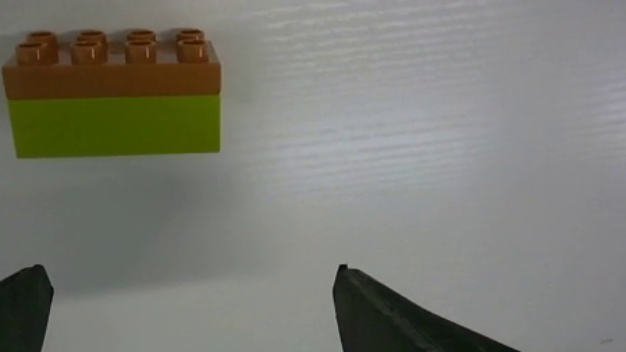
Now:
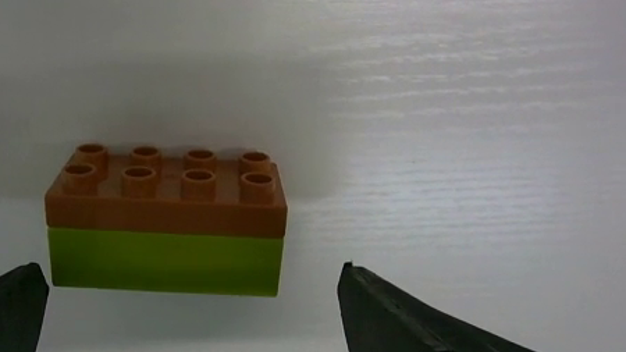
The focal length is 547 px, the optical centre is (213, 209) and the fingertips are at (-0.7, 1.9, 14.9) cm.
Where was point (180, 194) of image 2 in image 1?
[125, 60]
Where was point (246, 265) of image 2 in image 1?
[188, 123]
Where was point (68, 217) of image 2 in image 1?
[26, 88]
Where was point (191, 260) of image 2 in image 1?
[140, 122]
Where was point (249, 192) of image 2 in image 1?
[186, 53]
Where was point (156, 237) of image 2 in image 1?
[107, 101]
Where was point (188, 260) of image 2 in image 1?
[137, 121]
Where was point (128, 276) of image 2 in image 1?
[85, 142]
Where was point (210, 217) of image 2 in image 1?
[154, 78]
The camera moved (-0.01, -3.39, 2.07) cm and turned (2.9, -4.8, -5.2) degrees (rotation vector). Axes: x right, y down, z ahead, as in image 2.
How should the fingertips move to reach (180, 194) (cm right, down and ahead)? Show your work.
Match in image 1: (125, 60)
Lens distortion: small
With the camera's turn undone = (125, 60) rotated by (-2.9, 4.8, 5.2) degrees = (185, 85)
Disparity in y = 85 − 194 = -109 px
Pixels from centre = 85 − 209 = -124 px
Depth = (focal length × move down − pixels from centre × move ahead) ÷ disparity = (547 × (-3.39) − (-124) × 2.07) ÷ (-109) = (-1854.33 − (-256.68)) ÷ (-109) = -1597.65 ÷ (-109) = 14.7 cm
Right of the camera = (x − centre x) × depth ÷ focal length = (180 − 213) × 14.7 ÷ 547 = -0.9 cm
Down from the camera = (y − centre y) × depth ÷ focal length = (194 − 209) × 14.7 ÷ 547 = -0.4 cm
From the fingertips = (right, down, depth) − fingertips = (-0.9, -0.4, 14.7) − (-0.7, 1.9, 14.9) = (-0.2, -2.3, -0.2) cm
Is that point where the fingertips would close? no
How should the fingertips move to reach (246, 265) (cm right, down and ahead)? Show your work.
Match in image 1: (188, 123)
Lens distortion: small
With the camera's turn undone = (188, 123) rotated by (-2.9, 4.8, 5.2) degrees = (240, 151)
Disparity in y = 151 − 265 = -114 px
Pixels from centre = 151 − 209 = -58 px
Depth = (focal length × move down − pixels from centre × move ahead) ÷ disparity = (547 × (-3.39) − (-58) × 2.07) ÷ (-114) = (-1854.33 − (-120.06)) ÷ (-114) = -1734.27 ÷ (-114) = 15.2 cm
Right of the camera = (x − centre x) × depth ÷ focal length = (246 − 213) × 15.2 ÷ 547 = 0.9 cm
Down from the camera = (y − centre y) × depth ÷ focal length = (265 − 209) × 15.2 ÷ 547 = 1.6 cm
From the fingertips = (right, down, depth) − fingertips = (0.9, 1.6, 15.2) − (-0.7, 1.9, 14.9) = (1.6, -0.3, 0.3) cm
Is that point where the fingertips would close? yes
